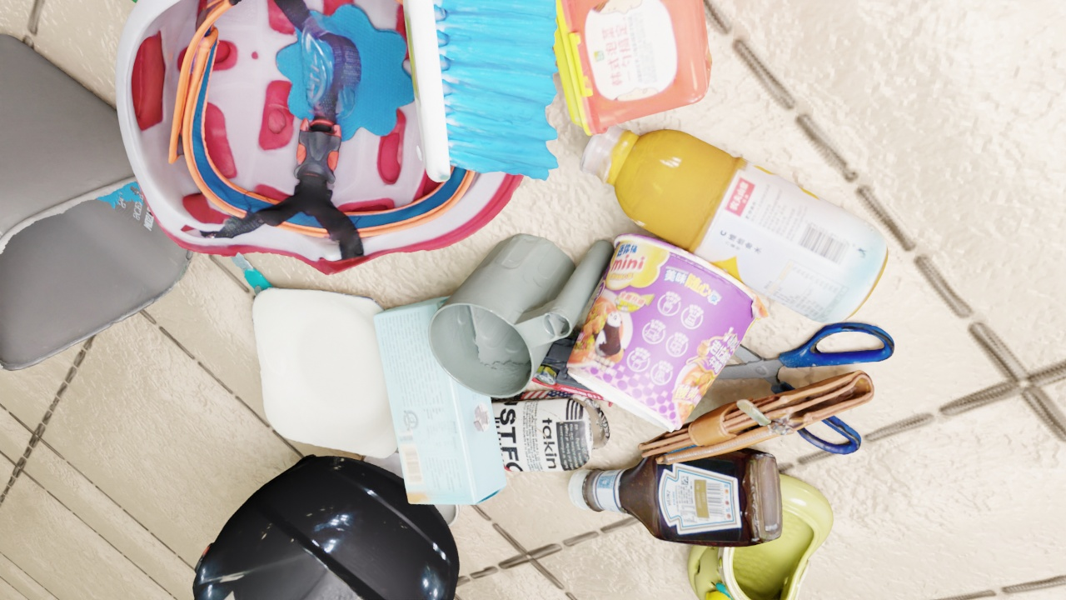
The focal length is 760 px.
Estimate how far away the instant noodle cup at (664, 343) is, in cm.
50.4
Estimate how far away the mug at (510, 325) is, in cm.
56.1
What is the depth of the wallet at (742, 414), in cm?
52.4
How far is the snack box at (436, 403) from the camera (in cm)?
65.7
